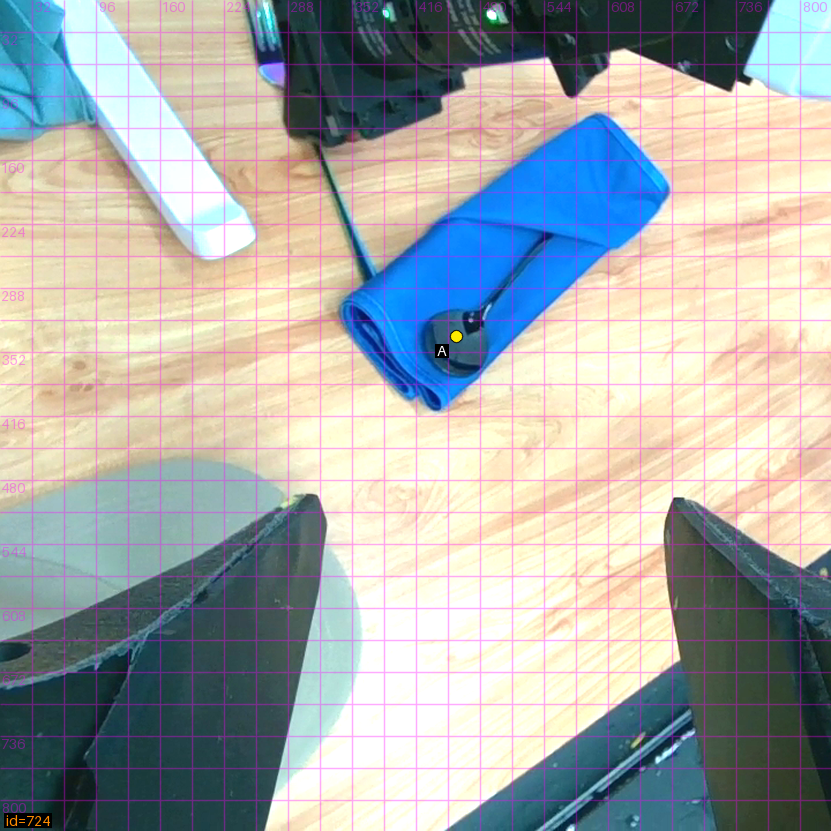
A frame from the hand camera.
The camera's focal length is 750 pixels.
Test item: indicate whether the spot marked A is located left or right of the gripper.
Left.

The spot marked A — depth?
42.5 centimetres.

